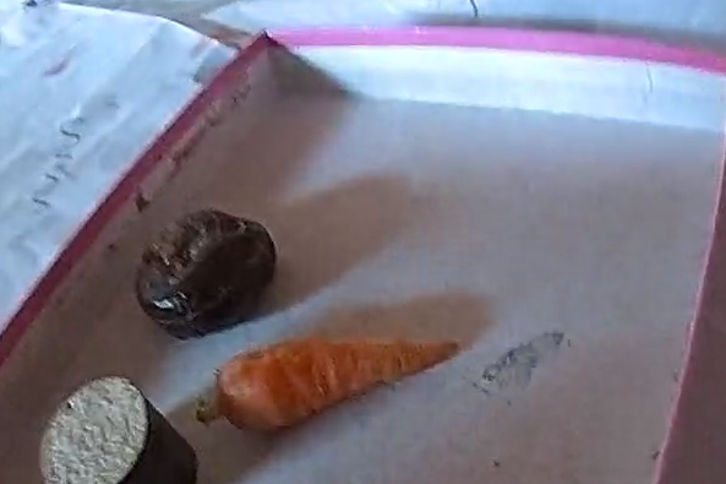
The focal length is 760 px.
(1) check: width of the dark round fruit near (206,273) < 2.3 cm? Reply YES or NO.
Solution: NO
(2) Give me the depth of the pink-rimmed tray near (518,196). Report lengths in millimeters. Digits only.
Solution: 229
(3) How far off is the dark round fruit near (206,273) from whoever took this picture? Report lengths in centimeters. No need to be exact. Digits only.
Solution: 20
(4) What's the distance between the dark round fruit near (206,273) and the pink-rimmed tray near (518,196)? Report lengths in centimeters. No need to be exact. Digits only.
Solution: 10
